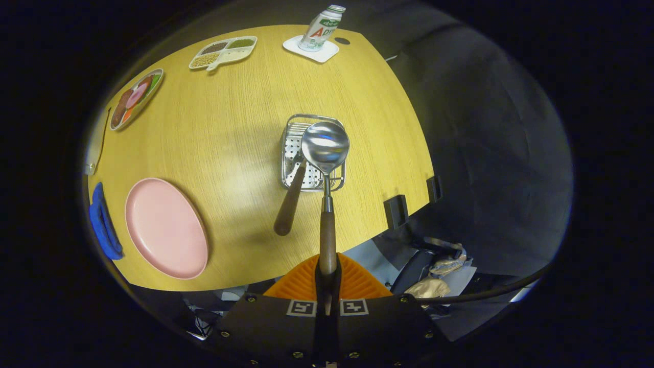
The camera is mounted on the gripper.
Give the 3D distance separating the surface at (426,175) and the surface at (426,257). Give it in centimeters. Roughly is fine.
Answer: Straight line: 94 cm.
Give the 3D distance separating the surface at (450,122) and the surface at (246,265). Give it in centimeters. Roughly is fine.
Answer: Straight line: 95 cm.
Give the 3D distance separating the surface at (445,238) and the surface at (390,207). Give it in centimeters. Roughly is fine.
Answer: Straight line: 111 cm.
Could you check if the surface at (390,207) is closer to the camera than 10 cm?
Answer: nope
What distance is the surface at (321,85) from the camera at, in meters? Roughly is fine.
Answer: The depth is 0.31 m.
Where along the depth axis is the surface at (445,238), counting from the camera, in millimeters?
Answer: I'd say 1055 mm.
